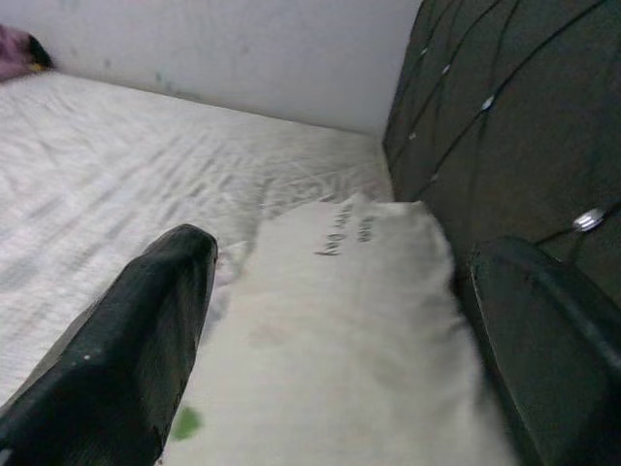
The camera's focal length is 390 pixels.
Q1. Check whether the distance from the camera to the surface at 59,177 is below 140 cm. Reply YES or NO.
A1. YES

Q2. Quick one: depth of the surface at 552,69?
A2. 41.9 cm

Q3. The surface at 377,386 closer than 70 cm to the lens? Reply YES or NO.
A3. YES

